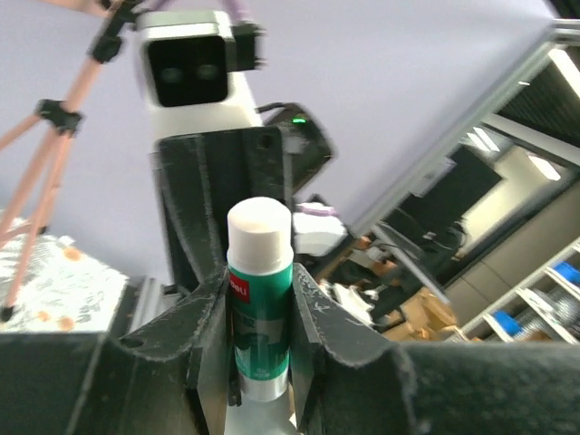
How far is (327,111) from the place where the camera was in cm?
77.1

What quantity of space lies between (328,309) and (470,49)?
81.7cm

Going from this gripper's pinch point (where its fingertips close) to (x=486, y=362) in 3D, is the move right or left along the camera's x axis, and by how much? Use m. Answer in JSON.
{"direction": "right", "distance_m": 0.028}

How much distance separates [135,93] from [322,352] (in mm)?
746

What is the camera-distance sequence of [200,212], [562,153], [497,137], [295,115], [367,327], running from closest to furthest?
[367,327] < [200,212] < [295,115] < [562,153] < [497,137]

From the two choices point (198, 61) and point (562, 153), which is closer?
point (198, 61)

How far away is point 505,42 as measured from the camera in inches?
30.04

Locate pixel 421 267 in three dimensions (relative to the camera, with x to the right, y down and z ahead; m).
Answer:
(0.341, 0.131, 1.034)

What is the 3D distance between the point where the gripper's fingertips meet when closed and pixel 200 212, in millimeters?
47

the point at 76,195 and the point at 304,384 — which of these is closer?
the point at 304,384

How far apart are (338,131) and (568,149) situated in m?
4.606

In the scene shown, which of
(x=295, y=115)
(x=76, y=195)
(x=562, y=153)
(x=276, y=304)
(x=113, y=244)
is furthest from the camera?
(x=562, y=153)

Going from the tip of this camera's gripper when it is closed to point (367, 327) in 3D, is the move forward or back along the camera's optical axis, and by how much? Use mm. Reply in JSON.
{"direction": "back", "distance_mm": 63}

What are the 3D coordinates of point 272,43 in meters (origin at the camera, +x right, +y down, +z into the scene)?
(-0.033, -0.312, 0.700)

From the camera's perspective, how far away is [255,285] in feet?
0.362

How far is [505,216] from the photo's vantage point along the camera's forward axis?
439.1 centimetres

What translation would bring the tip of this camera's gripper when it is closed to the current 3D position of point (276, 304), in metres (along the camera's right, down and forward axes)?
(0.008, 0.005, -0.033)

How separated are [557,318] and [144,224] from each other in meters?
3.998

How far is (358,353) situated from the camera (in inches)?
2.71

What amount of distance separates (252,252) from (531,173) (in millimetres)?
5097

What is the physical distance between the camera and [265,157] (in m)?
0.191

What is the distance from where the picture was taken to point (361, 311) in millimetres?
1615

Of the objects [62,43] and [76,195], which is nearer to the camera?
[62,43]

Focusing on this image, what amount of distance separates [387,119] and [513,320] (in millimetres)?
3964

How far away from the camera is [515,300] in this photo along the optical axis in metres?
4.043

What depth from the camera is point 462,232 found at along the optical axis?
963 mm

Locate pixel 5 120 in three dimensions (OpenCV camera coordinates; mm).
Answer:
(-529, -180, 689)
